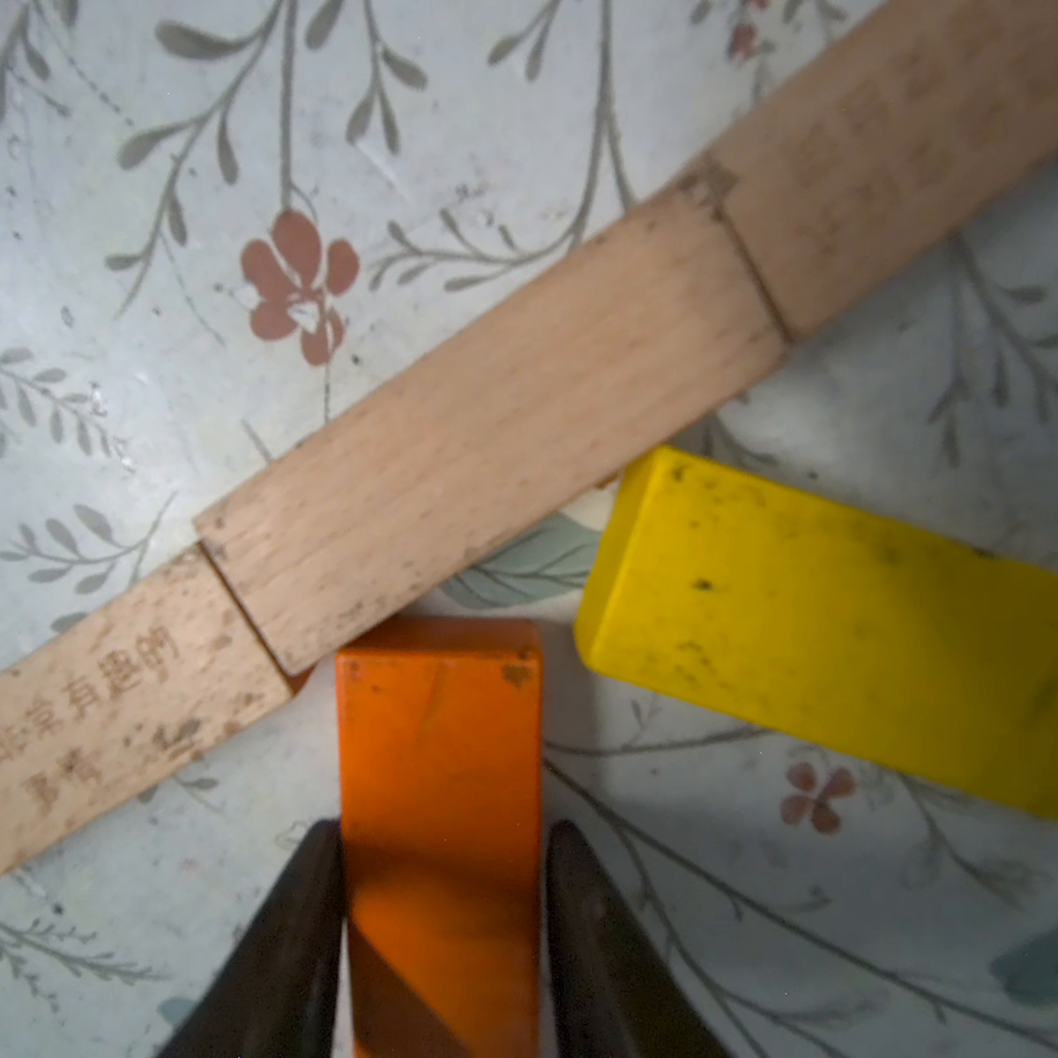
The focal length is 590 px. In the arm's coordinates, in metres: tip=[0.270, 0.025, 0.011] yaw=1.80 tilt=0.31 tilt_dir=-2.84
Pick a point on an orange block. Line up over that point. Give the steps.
Orange block: at (442, 733)
Where the gripper would land: (452, 857)
Gap right in the image ≈ -0.001 m
Gap up in the image ≈ 0.025 m
Image right, in the arm's axes = (cos(yaw), sin(yaw)) = (cos(1.80), sin(1.80)) = (-0.227, 0.974)
Image up, in the arm's axes = (-sin(yaw), cos(yaw)) = (-0.974, -0.227)
Move = gap right · image right + gap up · image up = -0.001 · (-0.227, 0.974) + 0.025 · (-0.974, -0.227) = (-0.024, -0.007) m
Goal = tip + move = (0.270, 0.025) + (-0.024, -0.007) = (0.246, 0.018) m
Distance to move = √((-0.024)² + (-0.007)²) = 0.025 m
Lined up already (within 0.02 m)? 0.025 ≥ 0.02, so no
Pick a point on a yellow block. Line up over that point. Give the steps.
Yellow block: at (913, 659)
Where the gripper would land: (452, 857)
Gap right in the image ≈ 0.060 m
Gap up in the image ≈ 0.037 m
Image right, in the arm's axes = (cos(yaw), sin(yaw)) = (cos(1.80), sin(1.80)) = (-0.227, 0.974)
Image up, in the arm's axes = (-sin(yaw), cos(yaw)) = (-0.974, -0.227)
Move = gap right · image right + gap up · image up = 0.060 · (-0.227, 0.974) + 0.037 · (-0.974, -0.227) = (-0.050, 0.050) m
Goal = tip + move = (0.270, 0.025) + (-0.050, 0.050) = (0.220, 0.075) m
Distance to move = √((-0.050)² + 0.050²) = 0.071 m
Lined up already (within 0.02 m)? 0.071 ≥ 0.02, so no
